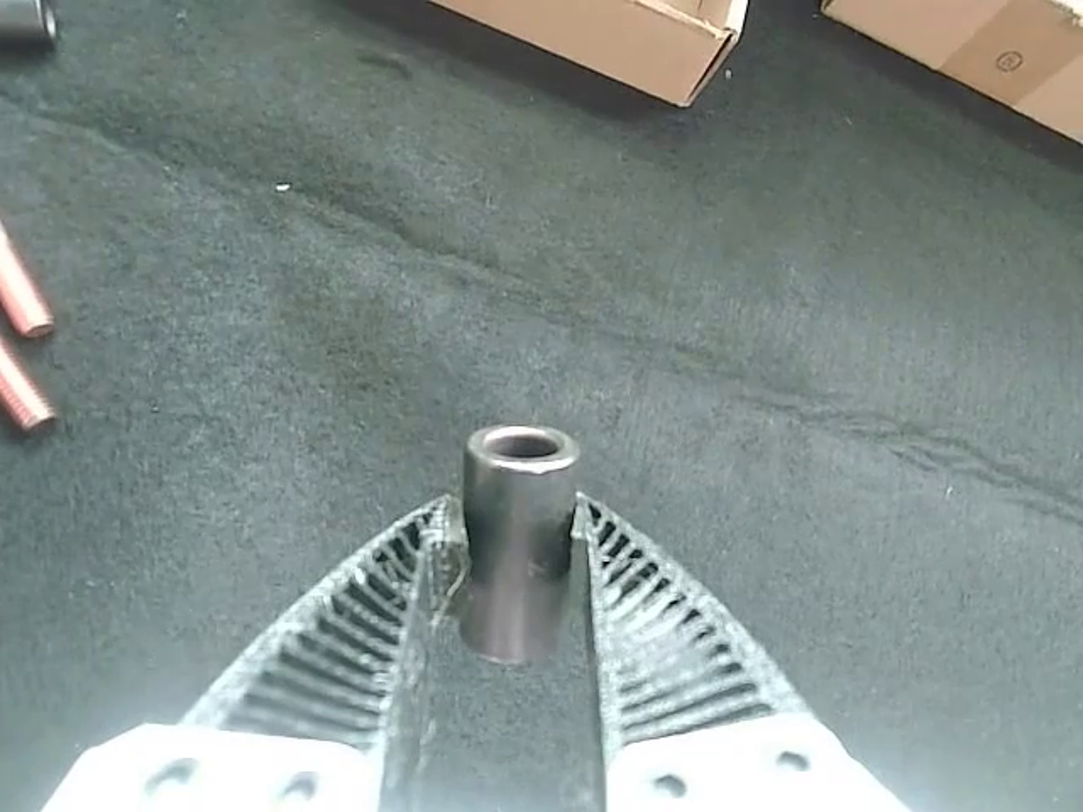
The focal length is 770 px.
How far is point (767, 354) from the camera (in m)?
0.28
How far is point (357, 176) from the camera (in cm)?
26.2
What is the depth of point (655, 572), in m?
0.11
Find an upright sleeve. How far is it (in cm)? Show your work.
Position in the image: (520, 565)
Opposite edges: (507, 662), (523, 427)
Apparent span = sqrt((523 - 507)**2 + (662 - 427)**2) = 236 px
Real span ~ 3.9 cm
Depth = focal length * real span / apparent span = 770 * 3.9 / 236 = 12.7 cm
